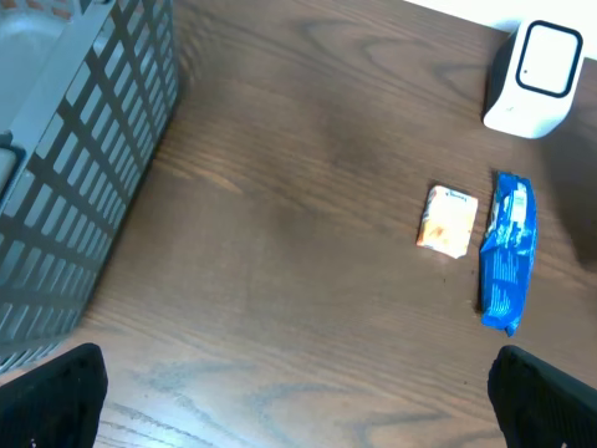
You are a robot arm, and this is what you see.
Input: Quick check: the blue packet wider than 12 centimeters? Return JSON.
Output: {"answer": false}
Input: Need to know how long the blue packet is before moving on. Answer in cm. Return JSON.
Output: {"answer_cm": 18.3}
